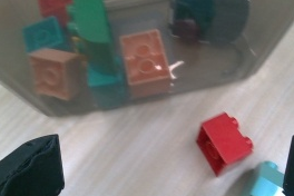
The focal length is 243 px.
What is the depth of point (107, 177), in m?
0.179
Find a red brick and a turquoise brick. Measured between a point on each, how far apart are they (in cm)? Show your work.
Red brick: at (224, 143), depth: about 15.2 cm
Turquoise brick: at (270, 195), depth: about 13.7 cm
Difference in the image plane: about 3.7 cm
Depth difference = 15.2 - 13.7 = 1.5 cm
Distance = sqrt(difference in the image plane^2 + depth difference^2) = sqrt(3.7^2 + 1.5^2) = 4.0 cm
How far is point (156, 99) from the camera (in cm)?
20.4
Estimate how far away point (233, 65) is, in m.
0.173
